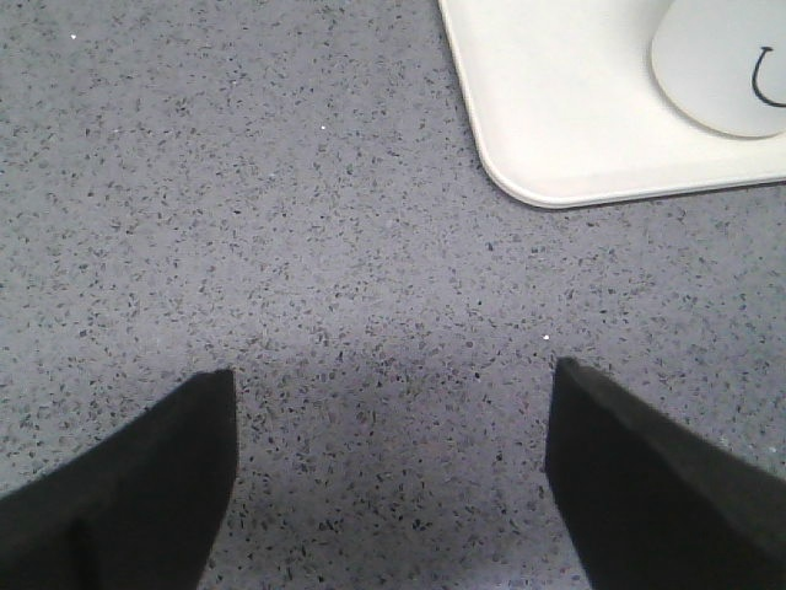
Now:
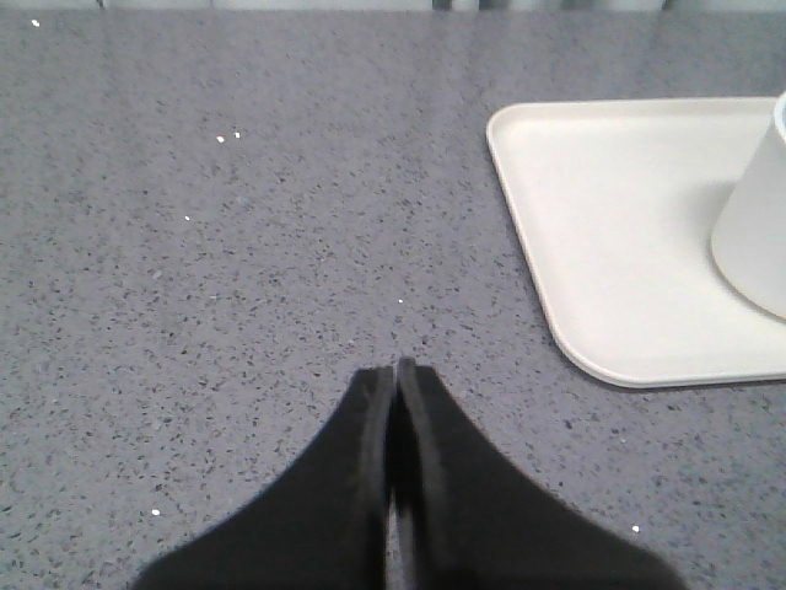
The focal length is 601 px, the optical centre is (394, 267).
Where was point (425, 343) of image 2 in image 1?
[350, 173]
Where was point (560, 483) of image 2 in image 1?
[479, 302]
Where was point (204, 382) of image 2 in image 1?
[117, 225]
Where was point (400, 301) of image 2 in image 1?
[323, 128]
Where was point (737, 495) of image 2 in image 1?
[643, 304]
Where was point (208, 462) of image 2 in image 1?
[131, 306]
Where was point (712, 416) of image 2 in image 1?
[629, 230]
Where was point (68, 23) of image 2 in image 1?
out of view
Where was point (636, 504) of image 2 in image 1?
[548, 316]
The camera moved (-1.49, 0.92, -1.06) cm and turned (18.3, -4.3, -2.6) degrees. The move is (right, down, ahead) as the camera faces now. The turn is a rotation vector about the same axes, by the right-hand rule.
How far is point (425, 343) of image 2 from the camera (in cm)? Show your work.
Match in image 1: (350, 173)
Lens distortion: small
With the camera's turn undone = (350, 173) rotated by (-18.3, 4.3, 2.6) degrees = (395, 366)
Disparity in x = 395 − 425 = -30 px
Pixels from centre = 395 − 394 = 1 px
Depth = (focal length × move right − pixels from centre × move ahead) ÷ disparity = (601 × (-1.49) − 1 × (-1.06)) ÷ (-30) = (-895.49 − (-1.06)) ÷ (-30) = -894.43 ÷ (-30) = 29.8 cm
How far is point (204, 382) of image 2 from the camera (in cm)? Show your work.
Match in image 1: (117, 225)
Lens distortion: small
With the camera's turn undone = (117, 225) rotated by (-18.3, 4.3, 2.6) degrees = (162, 407)
Disparity in x = 162 − 204 = -42 px
Pixels from centre = 162 − 394 = -232 px
Depth = (focal length × move right − pixels from centre × move ahead) ÷ disparity = (601 × (-1.49) − (-232) × (-1.06)) ÷ (-42) = (-895.49 − 245.92) ÷ (-42) = -1141.41 ÷ (-42) = 27.2 cm
